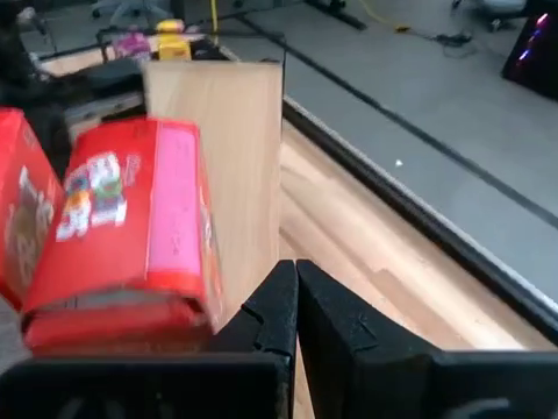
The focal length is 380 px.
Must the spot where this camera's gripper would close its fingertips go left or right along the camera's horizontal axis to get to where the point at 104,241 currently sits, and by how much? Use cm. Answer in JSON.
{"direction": "left", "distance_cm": 4.5}

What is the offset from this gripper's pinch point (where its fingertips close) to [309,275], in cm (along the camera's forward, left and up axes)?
(-1.7, -0.2, 0.3)

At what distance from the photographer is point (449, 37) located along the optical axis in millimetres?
2999

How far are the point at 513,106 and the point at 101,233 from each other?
2753mm

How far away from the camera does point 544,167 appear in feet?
6.392

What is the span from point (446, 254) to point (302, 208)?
17.3 cm

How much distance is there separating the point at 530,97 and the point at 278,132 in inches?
105.58

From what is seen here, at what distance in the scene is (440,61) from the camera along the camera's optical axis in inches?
107.99

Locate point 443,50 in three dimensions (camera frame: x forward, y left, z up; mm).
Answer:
(2864, -1228, 1189)

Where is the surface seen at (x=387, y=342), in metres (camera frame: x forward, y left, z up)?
(0.062, -0.018, -0.022)

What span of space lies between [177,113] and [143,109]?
0.310ft

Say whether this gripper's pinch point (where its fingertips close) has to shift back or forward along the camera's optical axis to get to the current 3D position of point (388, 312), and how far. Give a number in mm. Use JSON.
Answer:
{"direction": "forward", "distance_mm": 273}

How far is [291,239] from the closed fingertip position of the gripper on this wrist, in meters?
0.333

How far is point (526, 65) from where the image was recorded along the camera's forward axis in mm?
2435

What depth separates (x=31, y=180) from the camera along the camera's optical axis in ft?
0.344

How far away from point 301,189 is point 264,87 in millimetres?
156

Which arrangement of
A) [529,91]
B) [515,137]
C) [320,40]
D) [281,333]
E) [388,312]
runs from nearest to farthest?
[281,333]
[388,312]
[515,137]
[529,91]
[320,40]

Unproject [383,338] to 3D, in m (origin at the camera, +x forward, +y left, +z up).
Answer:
(0.064, -0.017, -0.021)

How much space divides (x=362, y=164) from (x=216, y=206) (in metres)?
0.297

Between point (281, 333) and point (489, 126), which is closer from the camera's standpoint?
point (281, 333)

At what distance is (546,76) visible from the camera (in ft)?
7.737

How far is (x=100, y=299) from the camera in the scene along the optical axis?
7.8cm

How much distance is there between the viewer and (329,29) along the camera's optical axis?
312.5 cm

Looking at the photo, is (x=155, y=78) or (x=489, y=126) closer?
(x=155, y=78)

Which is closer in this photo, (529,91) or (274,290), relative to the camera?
(274,290)

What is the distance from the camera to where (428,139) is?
2093 mm

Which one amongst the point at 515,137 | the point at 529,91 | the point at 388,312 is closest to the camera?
the point at 388,312
